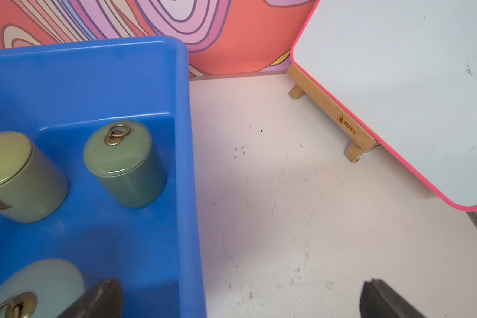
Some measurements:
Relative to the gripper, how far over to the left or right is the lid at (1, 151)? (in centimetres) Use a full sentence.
Seen from the wrist camera, the lid at (1, 151) is offset from the fingertips by 28.2 centimetres left.

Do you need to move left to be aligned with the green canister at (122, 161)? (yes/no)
Yes.

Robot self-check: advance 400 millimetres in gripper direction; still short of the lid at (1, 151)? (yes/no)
No.

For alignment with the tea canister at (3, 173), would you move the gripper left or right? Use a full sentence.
With respect to the fingers, the tea canister at (3, 173) is located on the left.

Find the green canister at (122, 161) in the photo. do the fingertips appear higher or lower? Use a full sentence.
The fingertips are lower in the photo.

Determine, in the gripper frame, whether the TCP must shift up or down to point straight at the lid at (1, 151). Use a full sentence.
For pointing at the lid at (1, 151), the required vertical shift in the gripper frame is down.

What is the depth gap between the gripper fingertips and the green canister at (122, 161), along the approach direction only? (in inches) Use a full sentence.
The gripper's remaining advance to be level with the green canister at (122, 161) is 7.5 inches.

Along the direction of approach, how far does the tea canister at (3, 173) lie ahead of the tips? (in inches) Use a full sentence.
The remaining forward travel before the fingers are even with the tea canister at (3, 173) is 6.8 inches.

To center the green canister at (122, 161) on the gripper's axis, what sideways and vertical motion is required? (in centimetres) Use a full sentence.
The in-plane displacement from the gripper axis to the green canister at (122, 161) amounts to 14.5 centimetres left and 5.0 centimetres down.

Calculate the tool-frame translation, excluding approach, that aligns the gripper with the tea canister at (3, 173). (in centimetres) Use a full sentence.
Aligning the claw with the tea canister at (3, 173) in the end effector's frame takes 27.0 centimetres left and 5.5 centimetres down.

